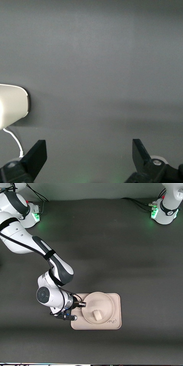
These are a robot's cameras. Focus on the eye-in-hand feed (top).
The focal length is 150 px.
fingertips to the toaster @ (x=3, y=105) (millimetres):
432
